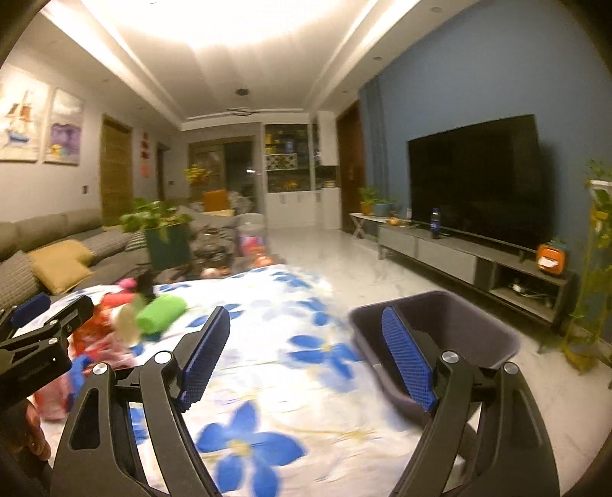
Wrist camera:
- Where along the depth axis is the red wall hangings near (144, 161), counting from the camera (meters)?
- 3.26m
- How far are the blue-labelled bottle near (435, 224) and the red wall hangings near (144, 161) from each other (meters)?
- 4.40m
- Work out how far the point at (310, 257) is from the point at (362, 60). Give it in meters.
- 2.59m
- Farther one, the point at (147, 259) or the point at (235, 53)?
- the point at (235, 53)
